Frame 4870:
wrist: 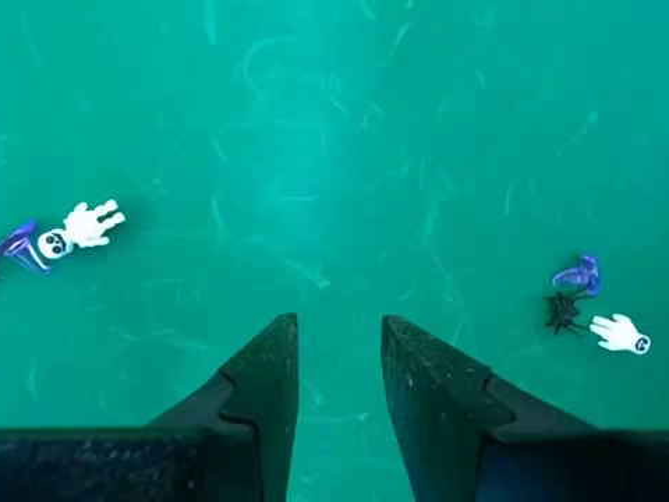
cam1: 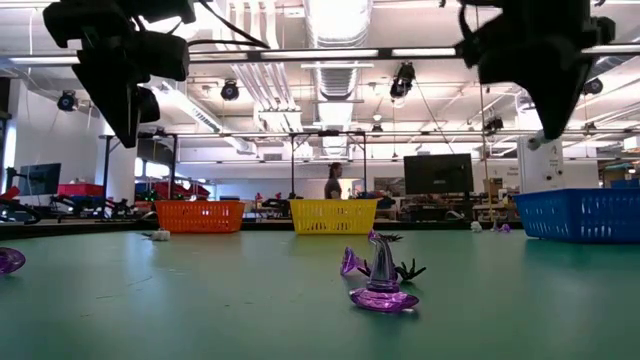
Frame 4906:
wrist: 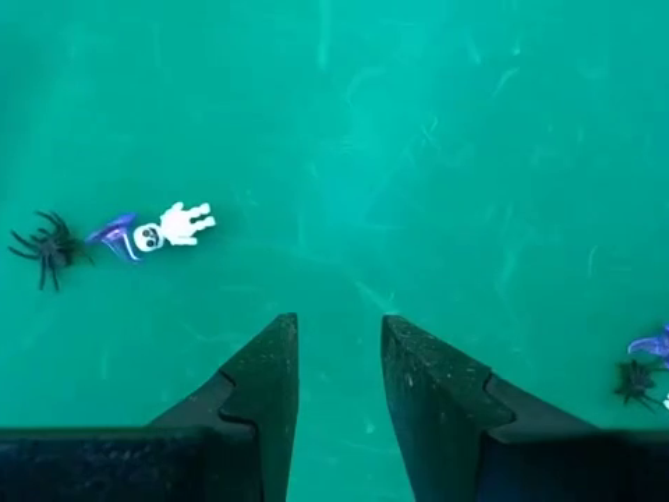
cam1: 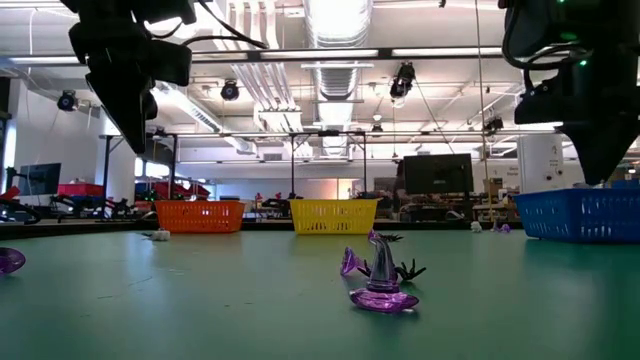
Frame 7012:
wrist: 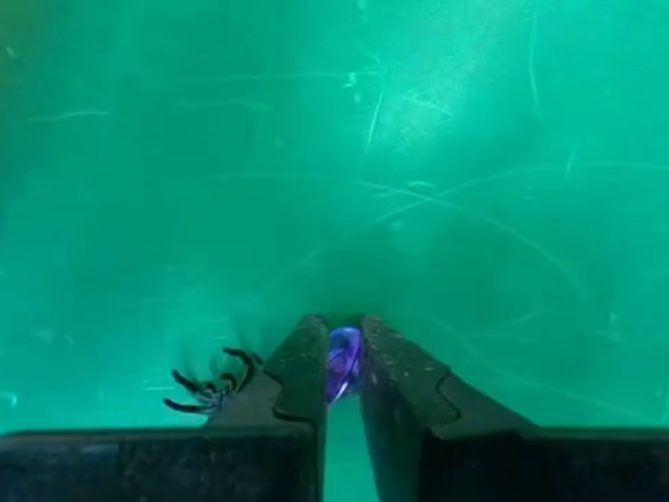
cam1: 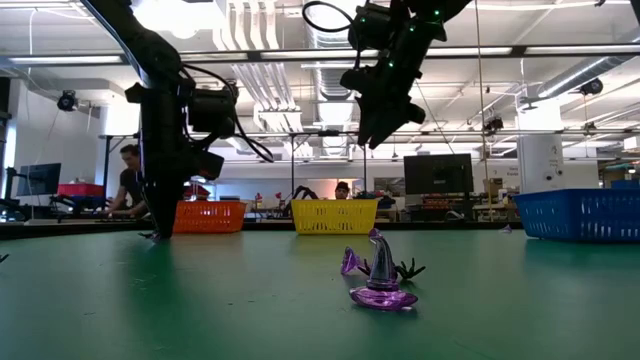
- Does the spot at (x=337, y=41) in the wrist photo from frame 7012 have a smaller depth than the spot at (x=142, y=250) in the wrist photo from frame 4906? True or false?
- true
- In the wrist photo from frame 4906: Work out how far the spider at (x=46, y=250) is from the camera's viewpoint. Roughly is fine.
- approx. 0.19 m
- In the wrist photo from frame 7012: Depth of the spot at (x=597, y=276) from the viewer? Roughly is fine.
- approx. 0.10 m
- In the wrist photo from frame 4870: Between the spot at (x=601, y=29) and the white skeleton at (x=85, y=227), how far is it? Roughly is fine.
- approx. 0.28 m
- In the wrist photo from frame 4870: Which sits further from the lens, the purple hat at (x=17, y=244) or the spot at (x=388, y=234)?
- the spot at (x=388, y=234)
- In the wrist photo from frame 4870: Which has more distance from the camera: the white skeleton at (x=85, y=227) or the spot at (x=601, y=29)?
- the spot at (x=601, y=29)
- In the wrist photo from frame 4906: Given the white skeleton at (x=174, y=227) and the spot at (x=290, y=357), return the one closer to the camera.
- the spot at (x=290, y=357)
